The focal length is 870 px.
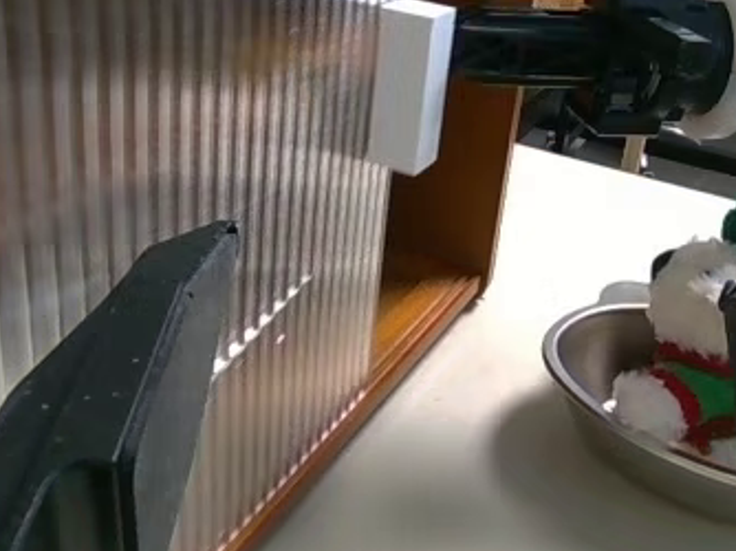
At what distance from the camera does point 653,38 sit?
0.30 meters

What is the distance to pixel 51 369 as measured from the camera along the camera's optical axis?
0.08 metres

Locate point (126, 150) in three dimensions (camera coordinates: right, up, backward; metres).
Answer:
(-0.053, 0.028, -0.193)

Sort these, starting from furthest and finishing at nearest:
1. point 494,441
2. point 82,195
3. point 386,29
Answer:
point 494,441 → point 386,29 → point 82,195

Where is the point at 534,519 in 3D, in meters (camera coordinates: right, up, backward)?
(0.067, -0.097, -0.349)

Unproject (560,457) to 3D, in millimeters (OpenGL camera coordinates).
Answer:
(85, -80, -383)

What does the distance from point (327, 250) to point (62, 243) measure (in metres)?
0.12

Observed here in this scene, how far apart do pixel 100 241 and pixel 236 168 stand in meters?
0.05

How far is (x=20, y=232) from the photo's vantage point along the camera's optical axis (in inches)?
6.83

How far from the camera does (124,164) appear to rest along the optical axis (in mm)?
193

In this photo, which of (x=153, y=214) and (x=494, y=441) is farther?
(x=494, y=441)

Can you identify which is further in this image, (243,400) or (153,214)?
(243,400)

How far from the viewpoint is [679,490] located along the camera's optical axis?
1.143ft

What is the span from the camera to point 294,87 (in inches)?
9.58

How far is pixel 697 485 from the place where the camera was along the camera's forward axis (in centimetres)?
33.7

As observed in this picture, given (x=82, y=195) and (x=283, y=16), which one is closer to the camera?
(x=82, y=195)

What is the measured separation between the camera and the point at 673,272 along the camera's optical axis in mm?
346

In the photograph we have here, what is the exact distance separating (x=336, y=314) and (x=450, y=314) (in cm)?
14.5

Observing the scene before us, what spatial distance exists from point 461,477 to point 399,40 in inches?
7.33

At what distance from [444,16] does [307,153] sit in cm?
6.5

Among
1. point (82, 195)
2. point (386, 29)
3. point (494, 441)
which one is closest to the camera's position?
point (82, 195)

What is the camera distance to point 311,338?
307mm

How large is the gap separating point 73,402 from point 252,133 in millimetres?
166
